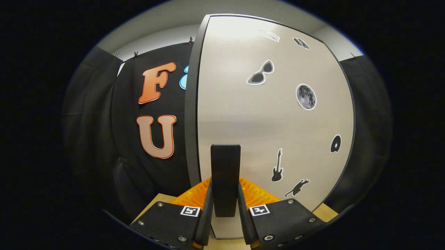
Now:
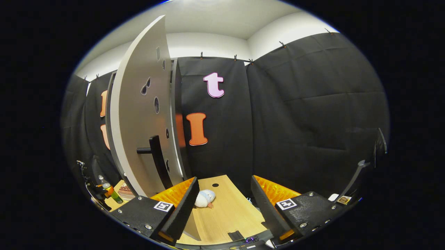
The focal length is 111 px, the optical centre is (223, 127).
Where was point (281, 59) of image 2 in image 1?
[354, 69]
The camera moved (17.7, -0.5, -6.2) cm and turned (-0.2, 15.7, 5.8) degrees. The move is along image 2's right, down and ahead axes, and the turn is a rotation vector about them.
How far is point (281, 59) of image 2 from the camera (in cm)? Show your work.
Same point in image 1: (354, 69)
Lens distortion: too large to triangulate
Depth by eye ≈ 25.3 cm
